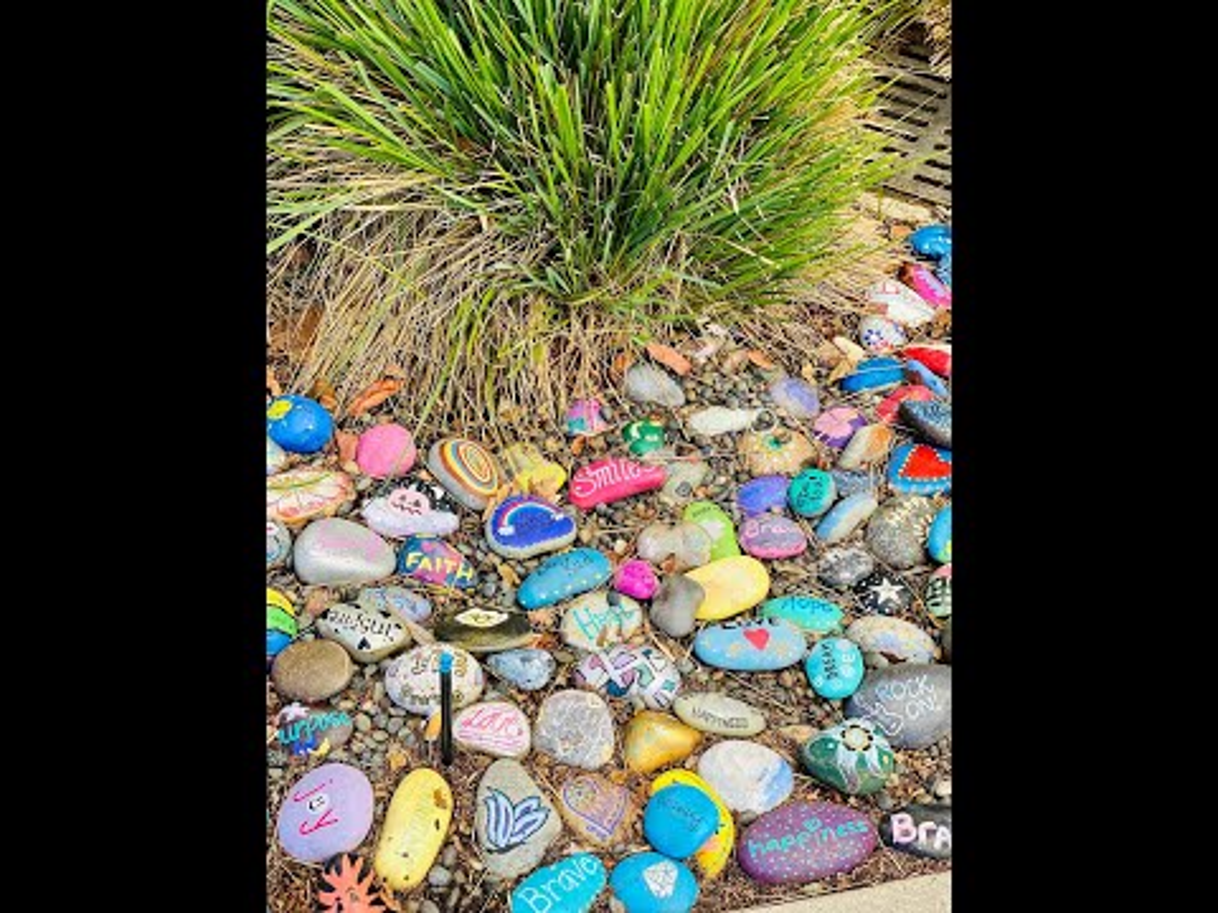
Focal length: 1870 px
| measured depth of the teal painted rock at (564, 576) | 1619 mm |
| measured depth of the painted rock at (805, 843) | 1454 mm |
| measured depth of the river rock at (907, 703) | 1551 mm |
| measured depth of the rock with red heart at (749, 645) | 1585 mm |
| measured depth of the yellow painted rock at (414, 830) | 1438 mm |
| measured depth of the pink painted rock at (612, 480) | 1710 mm |
